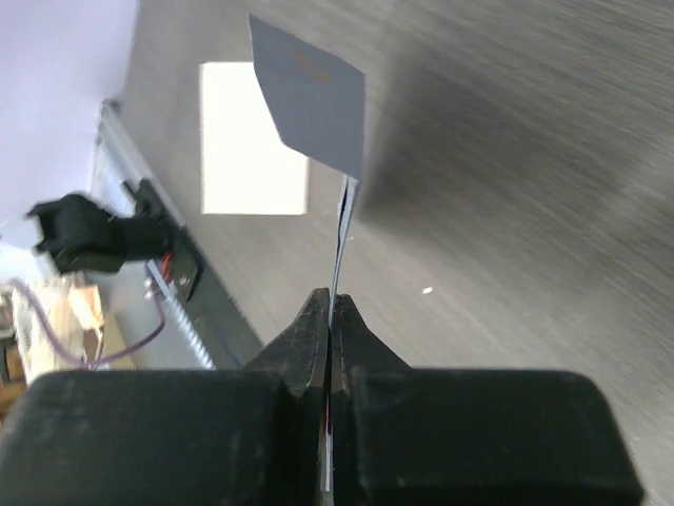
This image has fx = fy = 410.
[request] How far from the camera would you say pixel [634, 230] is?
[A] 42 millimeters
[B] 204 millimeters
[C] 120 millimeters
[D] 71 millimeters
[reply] [B]
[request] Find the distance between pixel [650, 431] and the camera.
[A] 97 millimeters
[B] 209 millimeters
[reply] [B]
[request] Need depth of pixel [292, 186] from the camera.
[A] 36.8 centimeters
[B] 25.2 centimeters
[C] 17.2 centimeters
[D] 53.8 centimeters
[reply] [A]
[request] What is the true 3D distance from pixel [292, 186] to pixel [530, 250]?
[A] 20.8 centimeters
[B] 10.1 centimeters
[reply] [A]
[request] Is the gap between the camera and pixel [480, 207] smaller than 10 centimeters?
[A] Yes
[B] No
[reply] [B]
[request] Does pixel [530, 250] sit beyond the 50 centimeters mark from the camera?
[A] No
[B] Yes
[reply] [A]
